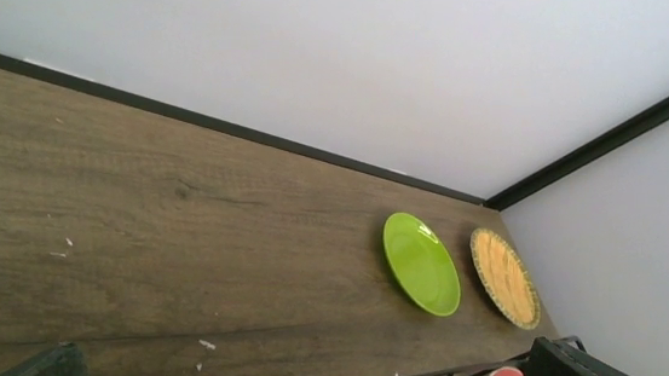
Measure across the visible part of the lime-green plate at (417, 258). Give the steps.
Actual size ≈ 15.2 cm
Opposite edges: (395, 212), (447, 315)
Size in pixels = √((447 - 395)² + (315 - 212)²) = 115 px
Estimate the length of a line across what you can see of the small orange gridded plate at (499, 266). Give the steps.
Actual size ≈ 17.7 cm
Opposite edges: (480, 228), (530, 329)
Size in pixels = √((530 - 480)² + (329 - 228)²) = 113 px
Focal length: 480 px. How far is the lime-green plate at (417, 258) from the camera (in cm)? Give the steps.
Depth = focal length × actual size / size in pixels = 480 × 15.2 / 115 = 63.4 cm
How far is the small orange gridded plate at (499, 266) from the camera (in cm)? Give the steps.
Depth = focal length × actual size / size in pixels = 480 × 17.7 / 113 = 75.2 cm
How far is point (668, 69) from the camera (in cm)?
73.9
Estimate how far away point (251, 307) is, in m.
0.435
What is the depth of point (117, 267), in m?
0.370
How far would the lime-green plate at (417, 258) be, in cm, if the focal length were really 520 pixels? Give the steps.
Depth = focal length × actual size / size in pixels = 520 × 15.2 / 115 = 68.7 cm
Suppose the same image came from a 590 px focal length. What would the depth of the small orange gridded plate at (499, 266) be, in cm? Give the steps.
Depth = focal length × actual size / size in pixels = 590 × 17.7 / 113 = 92.4 cm
